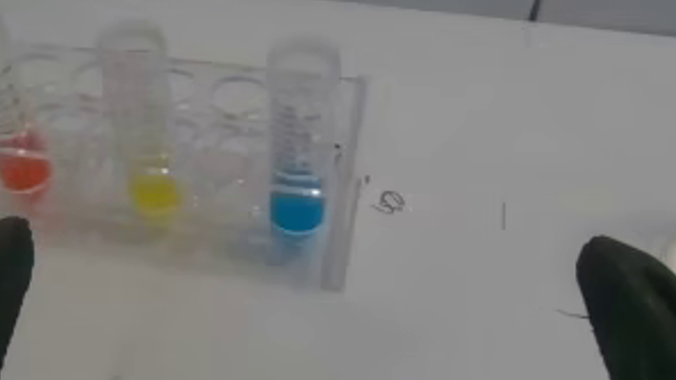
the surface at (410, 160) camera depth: 45.3 centimeters
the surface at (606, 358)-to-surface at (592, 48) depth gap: 42.2 centimeters
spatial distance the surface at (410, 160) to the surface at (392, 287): 9.5 centimeters
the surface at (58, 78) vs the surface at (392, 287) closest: the surface at (392, 287)
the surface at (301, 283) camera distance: 38.5 centimeters
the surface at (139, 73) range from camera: 32.2 centimeters
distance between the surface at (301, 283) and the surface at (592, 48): 28.2 centimeters
